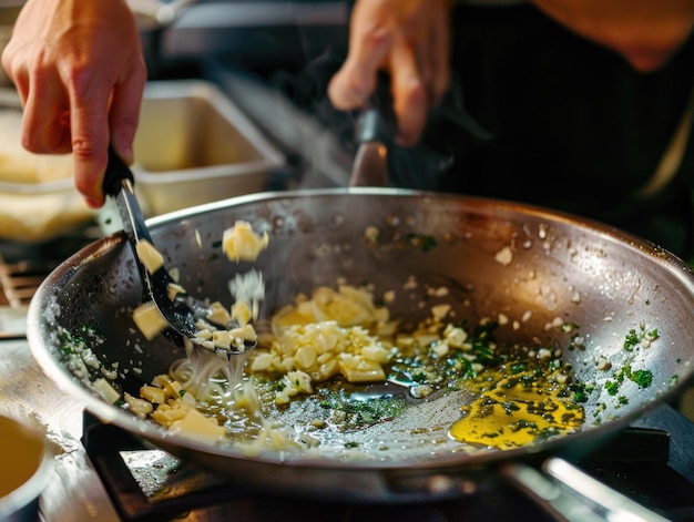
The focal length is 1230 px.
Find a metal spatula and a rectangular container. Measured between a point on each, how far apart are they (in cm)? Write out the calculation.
Metal spatula: at (157, 279), depth ≈ 61.6 cm
Rectangular container: at (197, 149), depth ≈ 106.4 cm
Offset across the image ≈ 11.2 cm
Depth offset = 106.4 - 61.6 = 44.8 cm
Total distance = √(offset across the image² + depth offset²) = √(11.2² + 44.8²) = 46.2 cm
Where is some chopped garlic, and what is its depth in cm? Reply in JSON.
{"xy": [243, 242], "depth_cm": 65.4}
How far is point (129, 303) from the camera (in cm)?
61.9
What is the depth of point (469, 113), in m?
0.960
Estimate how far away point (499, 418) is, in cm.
58.2
